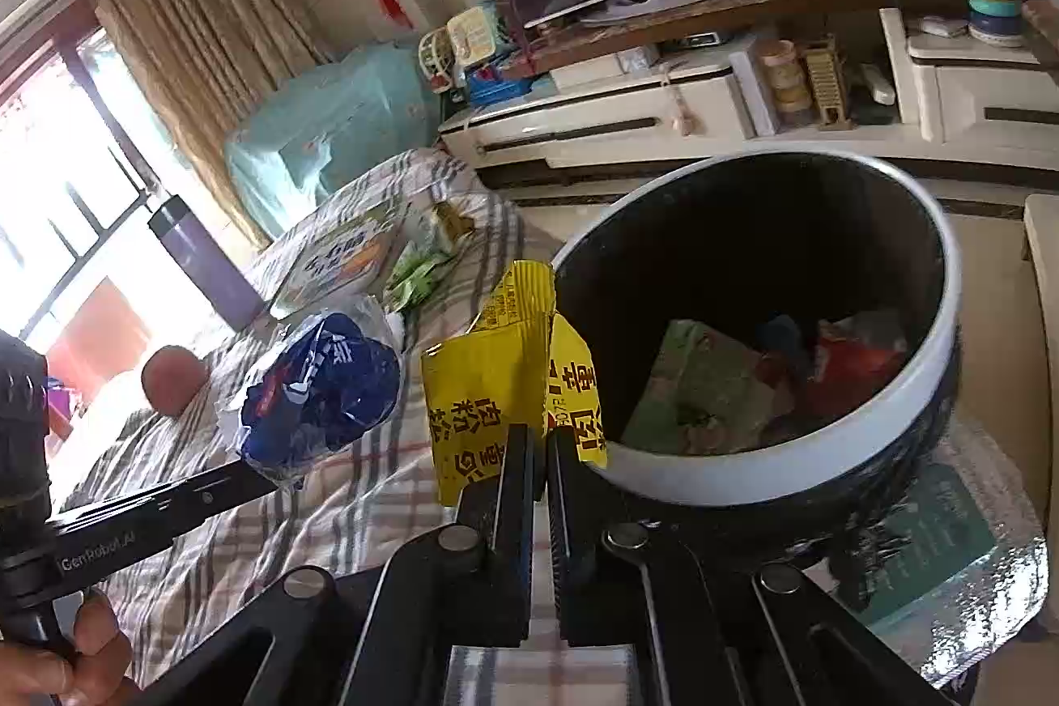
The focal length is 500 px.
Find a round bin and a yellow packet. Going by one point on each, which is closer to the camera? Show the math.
Round bin: at (749, 238), depth ≈ 27.8 cm
Yellow packet: at (520, 366), depth ≈ 13.0 cm
Compare the depths: 13.0 < 27.8
Answer: yellow packet
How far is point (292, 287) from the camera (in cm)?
47.9
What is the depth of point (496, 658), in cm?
14.1
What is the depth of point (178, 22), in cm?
168.7
